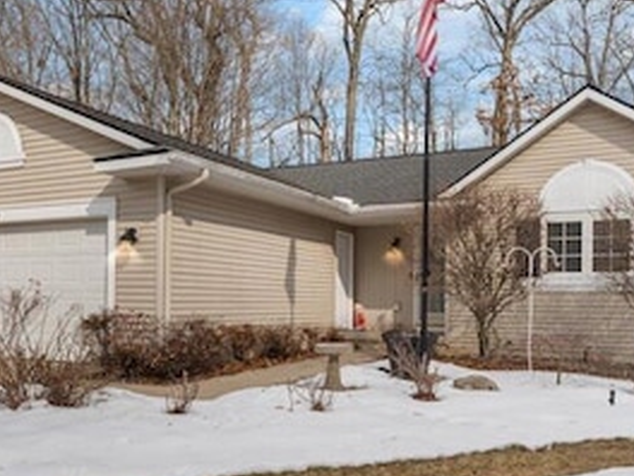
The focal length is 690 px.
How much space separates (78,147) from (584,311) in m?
8.70

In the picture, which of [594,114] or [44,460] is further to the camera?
[594,114]

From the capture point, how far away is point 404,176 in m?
15.3

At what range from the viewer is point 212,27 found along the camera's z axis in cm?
2201

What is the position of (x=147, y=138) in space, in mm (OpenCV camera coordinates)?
(-2547, -1496, 10253)

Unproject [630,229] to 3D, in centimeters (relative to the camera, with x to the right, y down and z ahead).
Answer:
(499, -13, 1104)

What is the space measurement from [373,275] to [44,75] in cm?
1488

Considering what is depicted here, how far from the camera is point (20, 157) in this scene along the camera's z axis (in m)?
11.1

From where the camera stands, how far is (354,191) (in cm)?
1518

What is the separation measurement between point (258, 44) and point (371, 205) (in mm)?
10939

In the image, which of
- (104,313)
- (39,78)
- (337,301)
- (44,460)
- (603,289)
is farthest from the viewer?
(39,78)

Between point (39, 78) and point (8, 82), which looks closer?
point (8, 82)

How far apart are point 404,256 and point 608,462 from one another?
29.8 ft

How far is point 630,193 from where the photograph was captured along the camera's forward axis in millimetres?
11382

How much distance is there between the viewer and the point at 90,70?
23.7 m

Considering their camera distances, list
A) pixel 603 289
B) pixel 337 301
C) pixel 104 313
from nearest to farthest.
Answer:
pixel 104 313
pixel 603 289
pixel 337 301

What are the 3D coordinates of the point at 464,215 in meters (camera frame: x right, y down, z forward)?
(2.45, -0.38, 11.44)

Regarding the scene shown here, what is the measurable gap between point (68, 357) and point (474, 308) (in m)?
6.53

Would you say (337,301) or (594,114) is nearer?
(594,114)

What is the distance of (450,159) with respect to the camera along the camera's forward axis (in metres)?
16.1

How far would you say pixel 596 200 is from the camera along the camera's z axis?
11.6 meters

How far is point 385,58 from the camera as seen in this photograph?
2754cm

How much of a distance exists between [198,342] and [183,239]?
174cm
